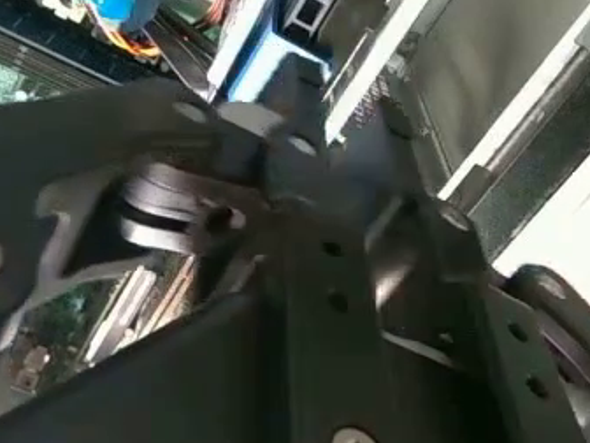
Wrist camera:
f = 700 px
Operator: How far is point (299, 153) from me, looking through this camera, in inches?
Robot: approximately 4.6 inches
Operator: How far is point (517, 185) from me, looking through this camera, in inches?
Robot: approximately 8.1 inches
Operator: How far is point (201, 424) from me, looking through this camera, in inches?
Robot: approximately 2.7 inches
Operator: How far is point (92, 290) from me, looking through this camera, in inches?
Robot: approximately 17.1 inches
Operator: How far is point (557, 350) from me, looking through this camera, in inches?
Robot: approximately 4.4 inches
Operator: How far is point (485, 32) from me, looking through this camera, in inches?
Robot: approximately 11.4 inches
